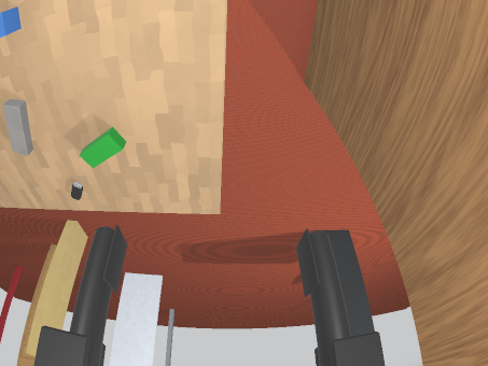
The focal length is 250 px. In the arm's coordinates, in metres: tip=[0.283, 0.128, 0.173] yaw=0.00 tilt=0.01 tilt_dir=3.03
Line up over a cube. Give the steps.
Cube: at (4, 25)
Where the gripper would land: (217, 79)
Gap right in the picture ≈ -0.236 m
Gap up in the picture ≈ 0.110 m
Picture right, in the arm's axes = (cos(yaw), sin(yaw)) = (cos(0.00), sin(0.00)) = (1.000, 0.000)
Picture up, in the arm's axes = (-sin(yaw), cos(yaw)) = (0.000, 1.000)
Move = gap right × picture right + gap up × picture up = -0.236 × (1.000, 0.000) + 0.110 × (0.000, 1.000) = (-0.236, 0.110) m
Target = tip + move = (0.283, 0.128) + (-0.236, 0.110) = (0.047, 0.238) m
Length of the move = √((-0.236)² + 0.110²) = 0.260 m
Lined up to begin with (within 0.02 m)? 0.260 ≥ 0.02, so no
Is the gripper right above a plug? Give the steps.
Plug: at (77, 191)
Where the gripper would land: (217, 79)
Gap right in the picture ≈ -0.238 m
Gap up in the picture ≈ -0.181 m
Picture right, in the arm's axes = (cos(yaw), sin(yaw)) = (cos(0.00), sin(0.00)) = (1.000, 0.000)
Picture up, in the arm's axes = (-sin(yaw), cos(yaw)) = (0.000, 1.000)
Move = gap right × picture right + gap up × picture up = -0.238 × (1.000, 0.000) + (-0.181) × (0.000, 1.000) = (-0.238, -0.181) m
Target = tip + move = (0.283, 0.128) + (-0.238, -0.181) = (0.045, -0.053) m
Length of the move = √((-0.238)² + (-0.181)²) = 0.299 m
Lined up (within 0.02 m)? 0.299 ≥ 0.02, so no
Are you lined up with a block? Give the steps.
Block: at (102, 148)
Where the gripper would land: (217, 79)
Gap right in the picture ≈ -0.152 m
Gap up in the picture ≈ -0.084 m
Picture right, in the arm's axes = (cos(yaw), sin(yaw)) = (cos(0.00), sin(0.00)) = (1.000, 0.000)
Picture up, in the arm's axes = (-sin(yaw), cos(yaw)) = (0.000, 1.000)
Move = gap right × picture right + gap up × picture up = -0.152 × (1.000, 0.000) + (-0.084) × (0.000, 1.000) = (-0.152, -0.084) m
Target = tip + move = (0.283, 0.128) + (-0.152, -0.084) = (0.131, 0.044) m
Length of the move = √((-0.152)² + (-0.084)²) = 0.174 m
Lined up (within 0.02 m)? 0.174 ≥ 0.02, so no
